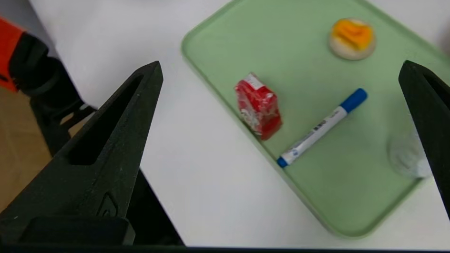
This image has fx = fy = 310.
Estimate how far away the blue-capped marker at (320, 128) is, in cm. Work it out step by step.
Real span ≈ 14.6 cm
Opposite edges: (279, 165), (364, 91)
Span in pixels = √((364 − 279)² + (165 − 91)²) = 113 px
Distance = focal length × real span / span in pixels = 310 × 14.6 / 113 = 40.1 cm
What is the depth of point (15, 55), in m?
0.483
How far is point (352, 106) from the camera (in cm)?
39.9
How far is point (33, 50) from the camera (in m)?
0.505
